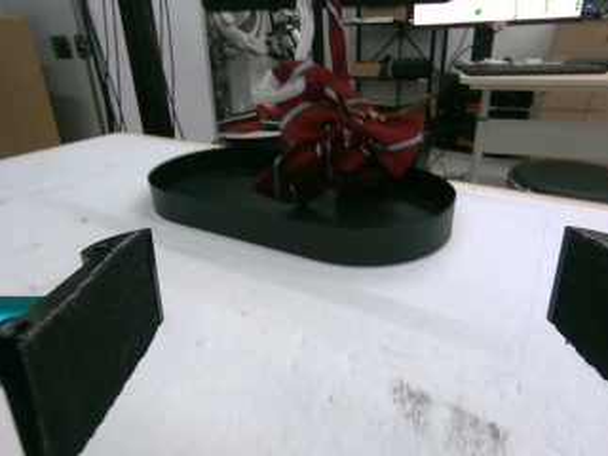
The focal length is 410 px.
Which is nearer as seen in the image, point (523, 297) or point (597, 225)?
point (523, 297)

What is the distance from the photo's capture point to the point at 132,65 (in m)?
1.38

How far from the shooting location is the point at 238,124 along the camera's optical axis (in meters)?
2.92

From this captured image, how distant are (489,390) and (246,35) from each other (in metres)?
2.94

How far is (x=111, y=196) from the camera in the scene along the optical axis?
431mm

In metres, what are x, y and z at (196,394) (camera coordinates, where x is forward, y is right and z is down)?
(0.189, -0.049, 0.076)

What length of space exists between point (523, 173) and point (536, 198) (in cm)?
85.0

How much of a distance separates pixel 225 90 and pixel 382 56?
1251 millimetres

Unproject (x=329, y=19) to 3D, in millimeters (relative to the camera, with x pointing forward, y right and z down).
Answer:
(326, 20, -165)

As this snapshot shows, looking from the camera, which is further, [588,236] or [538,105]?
[538,105]

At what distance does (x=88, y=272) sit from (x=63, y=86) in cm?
247.2

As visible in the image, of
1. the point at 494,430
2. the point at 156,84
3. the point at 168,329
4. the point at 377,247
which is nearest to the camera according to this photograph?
the point at 494,430

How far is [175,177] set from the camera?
44.7cm

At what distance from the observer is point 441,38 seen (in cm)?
286.4

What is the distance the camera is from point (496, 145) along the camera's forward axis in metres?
1.79

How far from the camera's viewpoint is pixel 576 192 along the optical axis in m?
1.00

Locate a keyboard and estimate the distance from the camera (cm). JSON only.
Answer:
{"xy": [515, 67], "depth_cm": 138.3}

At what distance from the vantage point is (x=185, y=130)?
7.834 feet
